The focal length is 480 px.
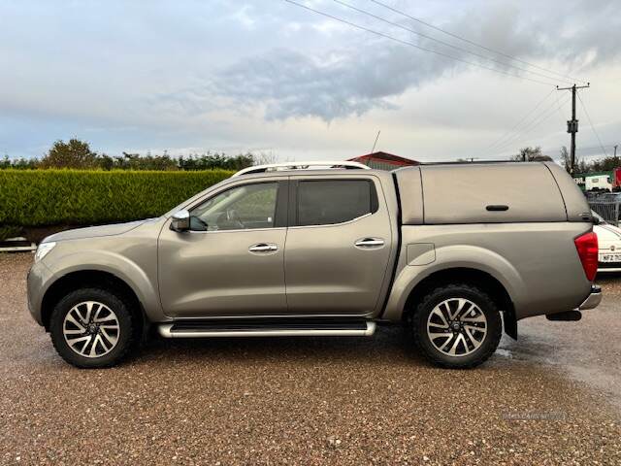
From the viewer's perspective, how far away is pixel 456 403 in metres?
3.61

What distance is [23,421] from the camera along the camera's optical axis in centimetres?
337

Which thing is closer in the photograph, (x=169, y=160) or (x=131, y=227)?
(x=131, y=227)

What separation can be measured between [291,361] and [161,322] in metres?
1.25

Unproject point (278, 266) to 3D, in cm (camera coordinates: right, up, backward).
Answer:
(-28, -29, -421)

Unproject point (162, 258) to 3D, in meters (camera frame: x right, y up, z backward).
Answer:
(-1.31, -0.23, -4.25)

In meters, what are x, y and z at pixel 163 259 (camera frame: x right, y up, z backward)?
(-1.30, -0.24, -4.25)

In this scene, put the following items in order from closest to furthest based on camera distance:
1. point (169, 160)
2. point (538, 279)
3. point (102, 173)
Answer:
point (538, 279), point (102, 173), point (169, 160)

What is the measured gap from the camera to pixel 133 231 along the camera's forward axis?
4.35 m

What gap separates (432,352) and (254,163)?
1891 centimetres

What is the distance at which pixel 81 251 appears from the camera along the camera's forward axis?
4.28 metres

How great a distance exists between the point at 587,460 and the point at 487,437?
56 centimetres

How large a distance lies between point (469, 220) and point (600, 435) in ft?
6.09

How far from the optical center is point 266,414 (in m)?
3.46

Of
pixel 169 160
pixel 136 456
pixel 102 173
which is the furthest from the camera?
pixel 169 160

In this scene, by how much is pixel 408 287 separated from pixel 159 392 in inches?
87.8

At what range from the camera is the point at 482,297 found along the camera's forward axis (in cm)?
417

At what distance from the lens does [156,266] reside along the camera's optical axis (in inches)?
167

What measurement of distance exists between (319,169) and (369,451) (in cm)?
257

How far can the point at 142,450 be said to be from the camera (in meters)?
2.98

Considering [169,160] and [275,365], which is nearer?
[275,365]

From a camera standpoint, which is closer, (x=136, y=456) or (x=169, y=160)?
(x=136, y=456)

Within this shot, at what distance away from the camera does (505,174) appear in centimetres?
428
